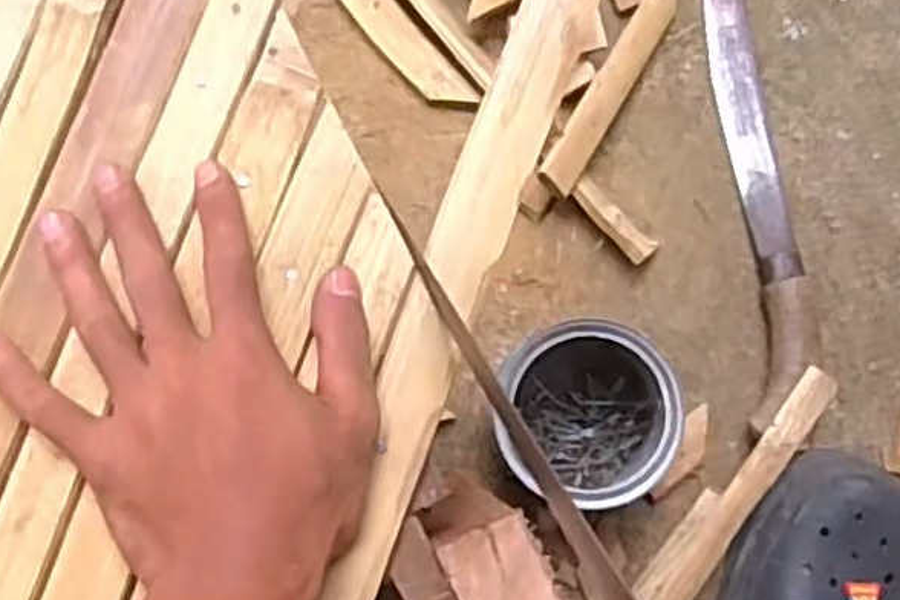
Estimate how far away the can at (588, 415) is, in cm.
62.7
